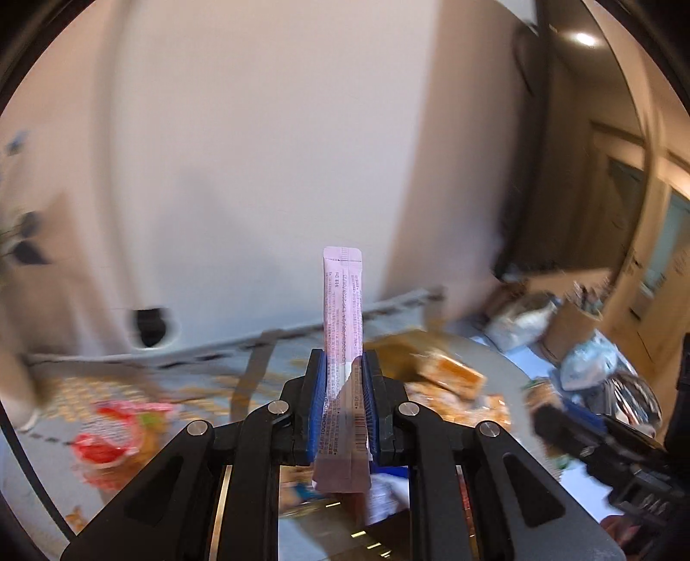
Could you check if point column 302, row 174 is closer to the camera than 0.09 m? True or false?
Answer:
false
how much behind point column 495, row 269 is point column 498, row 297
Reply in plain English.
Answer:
0.178 m.
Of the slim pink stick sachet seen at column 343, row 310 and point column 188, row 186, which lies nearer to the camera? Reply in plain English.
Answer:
That would be the slim pink stick sachet seen at column 343, row 310.
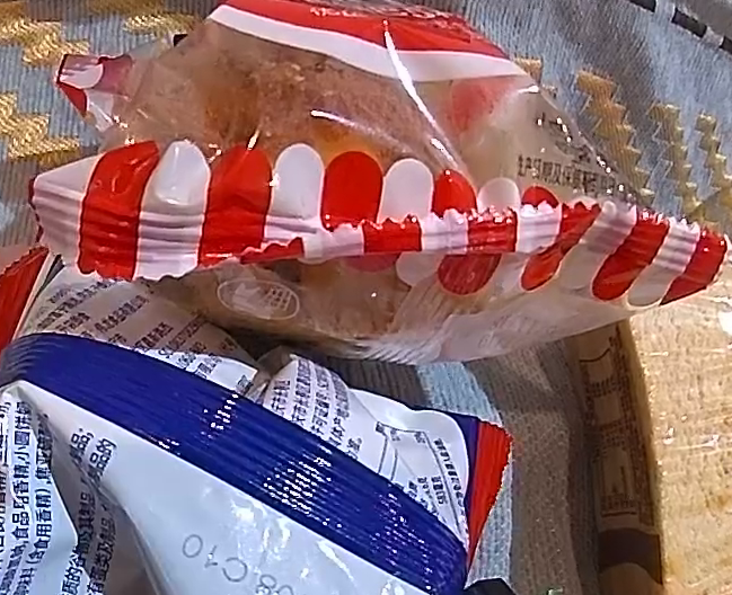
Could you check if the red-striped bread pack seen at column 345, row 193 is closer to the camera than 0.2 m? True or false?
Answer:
true
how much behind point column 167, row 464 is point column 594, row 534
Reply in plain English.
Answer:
0.076 m.
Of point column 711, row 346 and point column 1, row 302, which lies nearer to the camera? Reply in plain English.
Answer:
That would be point column 1, row 302.
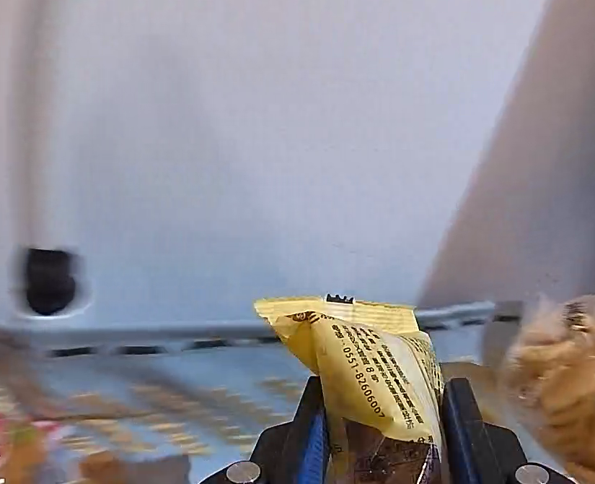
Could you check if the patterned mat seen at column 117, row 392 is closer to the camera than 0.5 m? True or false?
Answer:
true
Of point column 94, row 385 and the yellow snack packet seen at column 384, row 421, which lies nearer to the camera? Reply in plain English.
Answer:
That would be the yellow snack packet seen at column 384, row 421.
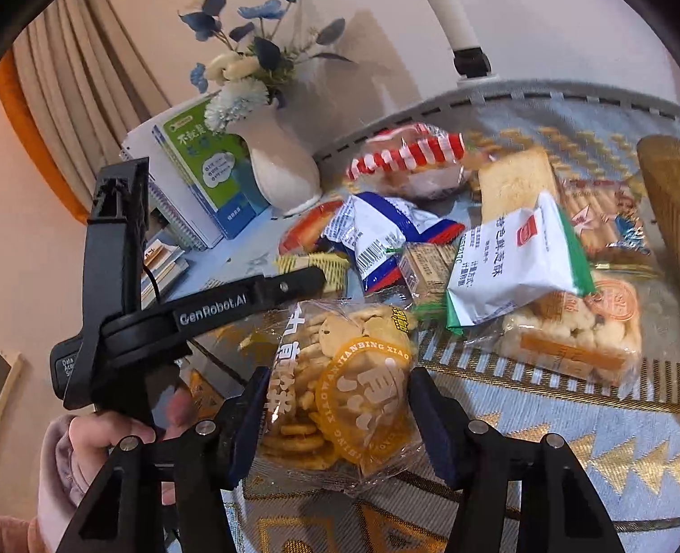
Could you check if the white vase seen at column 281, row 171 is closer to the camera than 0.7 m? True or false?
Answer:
true
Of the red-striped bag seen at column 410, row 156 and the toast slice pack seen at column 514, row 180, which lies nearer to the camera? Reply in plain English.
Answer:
That would be the toast slice pack.
